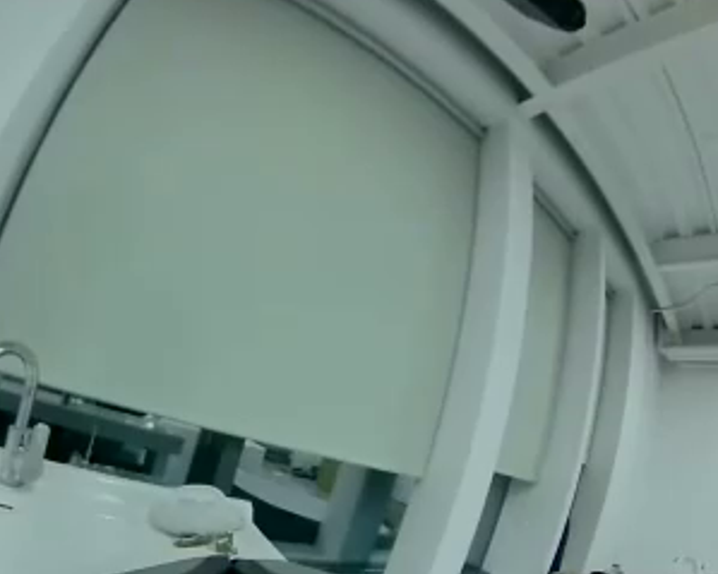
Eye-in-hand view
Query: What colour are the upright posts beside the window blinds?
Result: White
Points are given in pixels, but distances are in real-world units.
Query: distance from pixel (308, 296) to pixel (524, 467)? Roughly is fine.
Result: roughly 158 centimeters
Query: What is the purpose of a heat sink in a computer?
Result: A heat sink draws heat away from components such as the processor so that they do not overheat.
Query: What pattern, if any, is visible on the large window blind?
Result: None; it is plain
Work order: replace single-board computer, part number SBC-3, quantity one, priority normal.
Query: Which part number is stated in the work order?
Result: The part number stated in the work order is SBC-3.
Query: How far is it from the chrome tap at (20, 459) over to pixel (443, 193)? Roughly is fine.
Result: roughly 163 centimeters
Query: Find the depth of pixel (522, 479). Roughly is fine.
Result: roughly 182 centimeters
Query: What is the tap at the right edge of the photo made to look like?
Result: The tap is not at the right edge; it is at the left edge of the photo and has a shiny, metallic look.
